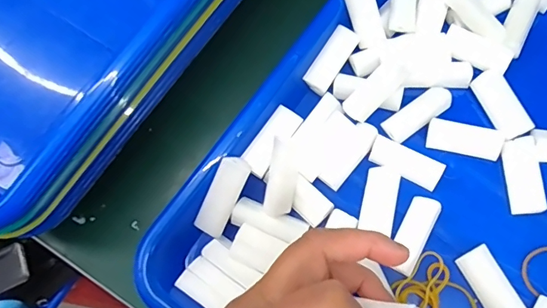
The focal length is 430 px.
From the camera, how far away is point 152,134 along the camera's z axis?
31.4 cm

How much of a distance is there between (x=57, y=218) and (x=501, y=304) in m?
0.255

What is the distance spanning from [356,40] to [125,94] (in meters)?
0.148

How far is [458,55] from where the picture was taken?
10.83 inches

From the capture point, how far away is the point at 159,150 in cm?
32.2

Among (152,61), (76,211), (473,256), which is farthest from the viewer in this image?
(76,211)

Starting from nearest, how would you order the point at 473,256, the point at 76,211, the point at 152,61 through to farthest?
1. the point at 473,256
2. the point at 152,61
3. the point at 76,211

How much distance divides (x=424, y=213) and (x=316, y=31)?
13.4cm

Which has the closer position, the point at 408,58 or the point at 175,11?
the point at 175,11

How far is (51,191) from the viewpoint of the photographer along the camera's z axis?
25.4 centimetres

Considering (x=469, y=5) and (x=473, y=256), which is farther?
(x=469, y=5)

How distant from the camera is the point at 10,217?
24.5cm

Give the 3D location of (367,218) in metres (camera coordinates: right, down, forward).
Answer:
(0.058, 0.039, 0.262)

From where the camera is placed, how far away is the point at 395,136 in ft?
0.896

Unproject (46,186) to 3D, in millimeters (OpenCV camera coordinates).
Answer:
(-118, 17, 249)

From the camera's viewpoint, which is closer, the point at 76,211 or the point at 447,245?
the point at 447,245

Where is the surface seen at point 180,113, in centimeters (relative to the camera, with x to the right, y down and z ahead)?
(-6.4, -2.9, 31.8)

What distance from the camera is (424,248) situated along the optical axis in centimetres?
25.0

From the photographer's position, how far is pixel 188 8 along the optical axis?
264mm

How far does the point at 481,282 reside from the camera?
235mm

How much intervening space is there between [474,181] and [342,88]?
4.09 inches

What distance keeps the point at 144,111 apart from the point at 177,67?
34 millimetres

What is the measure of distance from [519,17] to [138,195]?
288 mm
